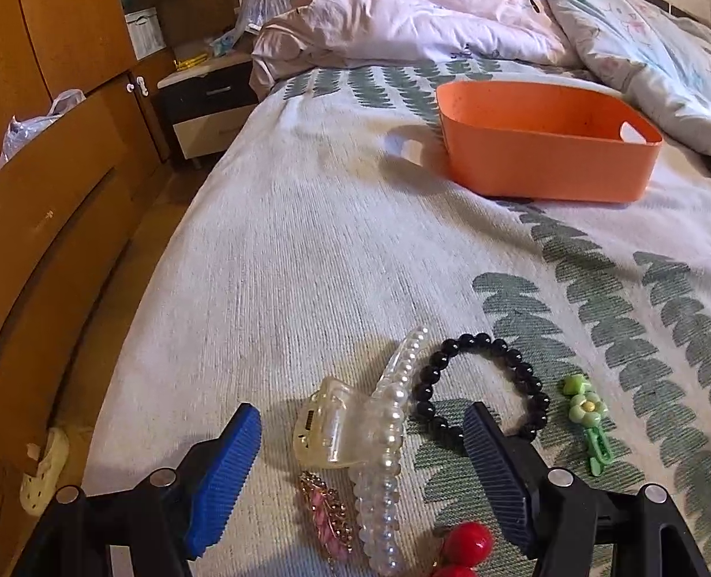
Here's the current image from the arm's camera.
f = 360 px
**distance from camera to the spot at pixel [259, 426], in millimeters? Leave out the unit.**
114

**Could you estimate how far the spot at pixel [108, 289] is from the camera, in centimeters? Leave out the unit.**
89.8

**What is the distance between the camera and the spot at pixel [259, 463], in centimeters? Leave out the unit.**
13.8

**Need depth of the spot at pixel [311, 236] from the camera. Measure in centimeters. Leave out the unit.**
24.1

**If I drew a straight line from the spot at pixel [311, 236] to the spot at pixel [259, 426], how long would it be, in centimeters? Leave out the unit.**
15.2

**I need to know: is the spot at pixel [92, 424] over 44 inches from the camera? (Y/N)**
N

